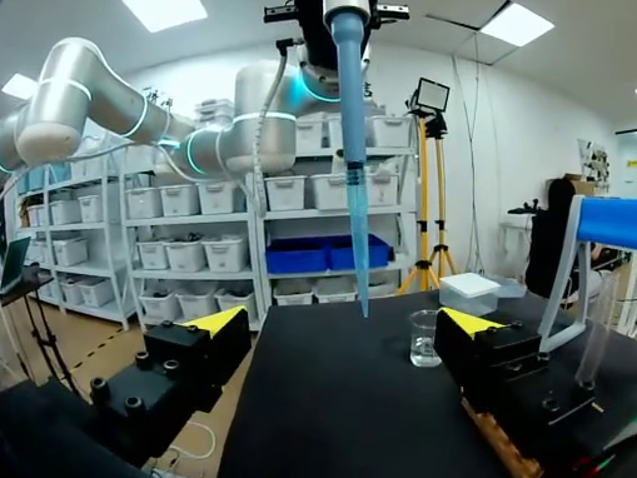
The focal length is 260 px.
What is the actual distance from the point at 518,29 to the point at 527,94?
1.244 meters

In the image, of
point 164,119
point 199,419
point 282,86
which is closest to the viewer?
point 282,86

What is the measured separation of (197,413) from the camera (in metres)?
1.066

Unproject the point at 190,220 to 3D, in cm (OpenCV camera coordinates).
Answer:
(-94.5, -11.8, 178.8)

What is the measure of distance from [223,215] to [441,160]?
1.710 metres

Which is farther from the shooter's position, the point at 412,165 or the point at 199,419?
the point at 412,165

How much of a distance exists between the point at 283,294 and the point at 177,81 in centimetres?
233.8

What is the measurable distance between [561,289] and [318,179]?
1.524 meters

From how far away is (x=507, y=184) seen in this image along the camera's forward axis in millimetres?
2359

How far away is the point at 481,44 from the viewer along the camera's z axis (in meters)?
1.781

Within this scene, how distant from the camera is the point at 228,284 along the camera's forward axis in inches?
83.23

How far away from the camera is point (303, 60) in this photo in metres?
0.277

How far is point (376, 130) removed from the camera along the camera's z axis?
1.729 meters

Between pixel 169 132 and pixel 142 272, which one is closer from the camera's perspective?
pixel 169 132

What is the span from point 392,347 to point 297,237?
1966mm

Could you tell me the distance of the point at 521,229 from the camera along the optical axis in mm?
1838

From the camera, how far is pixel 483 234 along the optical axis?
2419 mm

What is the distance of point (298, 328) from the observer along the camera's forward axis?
0.557 m

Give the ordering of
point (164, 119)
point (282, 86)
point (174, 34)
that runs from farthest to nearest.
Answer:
point (174, 34)
point (164, 119)
point (282, 86)

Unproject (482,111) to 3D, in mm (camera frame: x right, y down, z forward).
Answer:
(1775, -1374, 2234)

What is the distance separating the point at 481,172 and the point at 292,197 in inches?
78.39

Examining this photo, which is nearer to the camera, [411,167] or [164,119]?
[164,119]

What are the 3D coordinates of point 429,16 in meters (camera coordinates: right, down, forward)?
(0.921, -1.920, 1.528)
